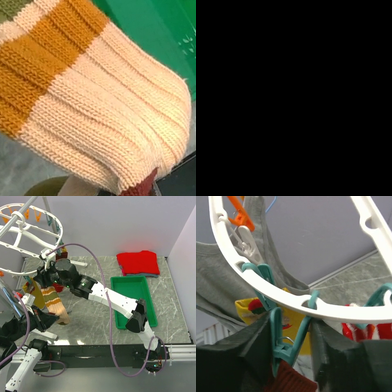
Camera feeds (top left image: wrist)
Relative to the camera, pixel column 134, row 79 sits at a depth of 12.8cm.
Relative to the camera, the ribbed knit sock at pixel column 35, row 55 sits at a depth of 11.2cm.
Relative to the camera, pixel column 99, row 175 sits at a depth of 11.0cm.
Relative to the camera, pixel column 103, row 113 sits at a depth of 11.2cm.
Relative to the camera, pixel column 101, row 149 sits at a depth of 10.8cm.
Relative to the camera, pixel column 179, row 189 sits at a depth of 53.0cm.
